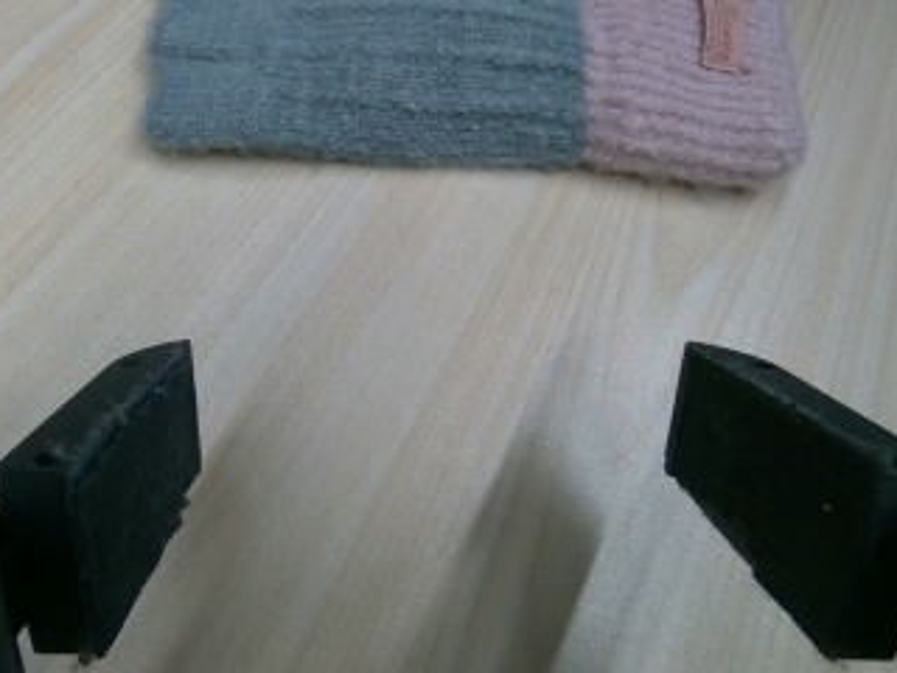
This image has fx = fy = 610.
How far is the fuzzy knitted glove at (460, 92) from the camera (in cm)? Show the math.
Actual span ≈ 15.1 cm
Edge pixels: (152, 92), (794, 92)
Span in pixels = 794 - 152 = 642 px
Depth = focal length * actual span / span in pixels = 610 * 15.1 / 642 = 14.3 cm
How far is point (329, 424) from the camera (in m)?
0.117
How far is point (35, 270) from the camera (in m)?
0.123
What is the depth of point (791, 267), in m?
0.146
